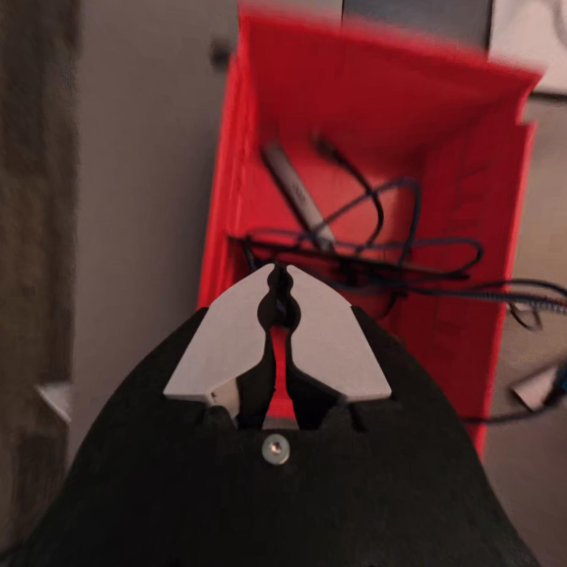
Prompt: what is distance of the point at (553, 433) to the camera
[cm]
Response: Approximately 27.8 cm.

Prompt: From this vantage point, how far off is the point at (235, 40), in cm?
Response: Close to 25.3 cm.

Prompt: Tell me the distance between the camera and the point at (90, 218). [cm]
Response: Close to 25.5 cm.

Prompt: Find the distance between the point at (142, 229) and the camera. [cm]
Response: The camera is 25.8 cm from the point at (142, 229).

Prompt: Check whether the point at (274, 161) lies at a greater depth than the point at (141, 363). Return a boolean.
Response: true

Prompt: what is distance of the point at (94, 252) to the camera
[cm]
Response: The depth is 25.7 cm.

